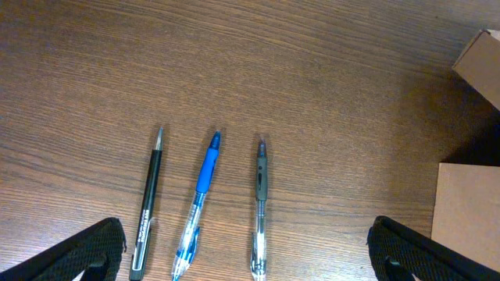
> How long is a straight line from the fingertips to the grey pen at 258,258?
~6.2 inches
> Where does the blue pen at 186,250 sit relative to the end effector, in its frame, along all three axes?
left: 2.2 inches / down: 4.5 inches / forward: 3.5 inches
> gripper pushed 1 inch where it points... still short of the black pen at 137,266? Return a boolean.
true
> which direction should the robot hand go, and how much, to face the black pen at 137,266 straight on
left: 3.9 inches / down: 4.8 inches
